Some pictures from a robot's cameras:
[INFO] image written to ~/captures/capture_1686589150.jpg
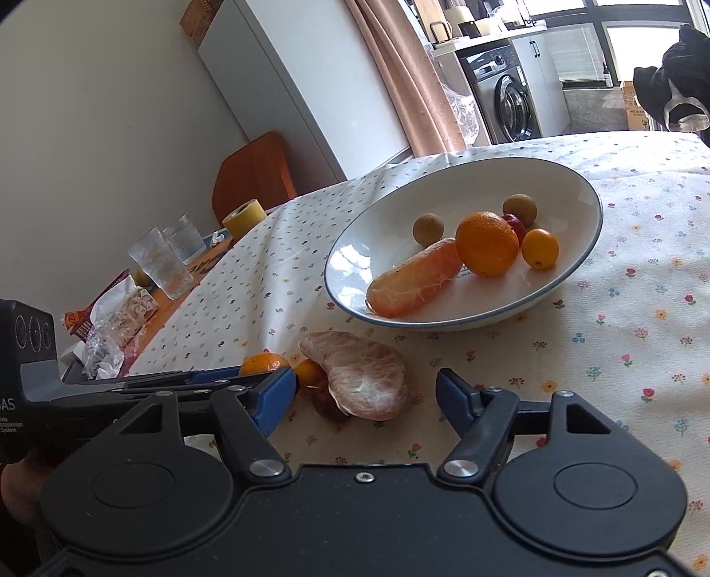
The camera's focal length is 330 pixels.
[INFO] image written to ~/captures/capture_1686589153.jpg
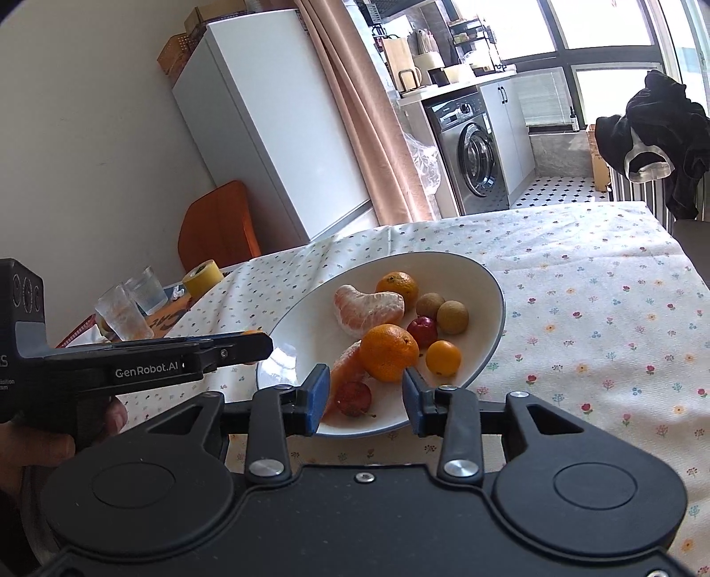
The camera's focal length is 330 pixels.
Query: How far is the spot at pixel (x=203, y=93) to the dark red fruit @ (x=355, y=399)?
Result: A string stretched from the spot at pixel (x=203, y=93) to the dark red fruit @ (x=355, y=399) would measure 49.0 in.
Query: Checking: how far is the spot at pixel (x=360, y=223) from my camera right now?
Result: The distance from the camera to the spot at pixel (x=360, y=223) comes out to 48.9 in.
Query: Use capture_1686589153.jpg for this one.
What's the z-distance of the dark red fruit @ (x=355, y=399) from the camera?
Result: The dark red fruit @ (x=355, y=399) has a depth from the camera of 8.6 in.
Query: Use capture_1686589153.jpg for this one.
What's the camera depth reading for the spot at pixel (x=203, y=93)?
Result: Looking through the camera, the spot at pixel (x=203, y=93) is about 37.6 in away.
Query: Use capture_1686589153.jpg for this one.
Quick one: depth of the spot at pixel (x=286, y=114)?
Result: The distance from the camera to the spot at pixel (x=286, y=114) comes out to 38.3 in.
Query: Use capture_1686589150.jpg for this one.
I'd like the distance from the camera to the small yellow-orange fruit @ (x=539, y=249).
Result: The range from the camera to the small yellow-orange fruit @ (x=539, y=249) is 7.1 in.
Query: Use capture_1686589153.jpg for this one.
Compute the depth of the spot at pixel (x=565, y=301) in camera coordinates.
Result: The spot at pixel (x=565, y=301) has a depth from the camera of 9.5 in.
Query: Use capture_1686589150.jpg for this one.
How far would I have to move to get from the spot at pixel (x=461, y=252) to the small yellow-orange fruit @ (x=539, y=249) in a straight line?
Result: From the spot at pixel (x=461, y=252) to the small yellow-orange fruit @ (x=539, y=249) it is 2.0 in.
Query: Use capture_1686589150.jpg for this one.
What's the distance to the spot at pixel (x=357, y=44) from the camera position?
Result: In camera coordinates, the spot at pixel (x=357, y=44) has a depth of 37.0 in.
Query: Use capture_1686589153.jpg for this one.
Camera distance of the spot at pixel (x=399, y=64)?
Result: Relative to the camera, the spot at pixel (x=399, y=64) sits at a depth of 54.2 in.
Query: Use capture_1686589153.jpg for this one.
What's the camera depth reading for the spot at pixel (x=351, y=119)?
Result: In camera coordinates, the spot at pixel (x=351, y=119) has a depth of 43.6 in.
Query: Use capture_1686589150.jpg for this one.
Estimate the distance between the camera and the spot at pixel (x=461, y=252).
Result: The camera sees the spot at pixel (x=461, y=252) at a depth of 7.9 in.
